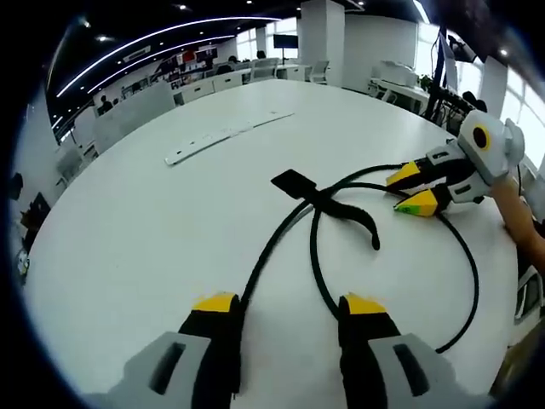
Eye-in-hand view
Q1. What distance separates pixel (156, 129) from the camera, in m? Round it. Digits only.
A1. 0.45

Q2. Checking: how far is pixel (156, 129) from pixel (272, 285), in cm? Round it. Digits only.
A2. 63

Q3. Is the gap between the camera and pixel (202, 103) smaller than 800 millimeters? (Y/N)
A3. Y

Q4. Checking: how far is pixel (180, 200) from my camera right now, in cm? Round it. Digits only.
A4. 20

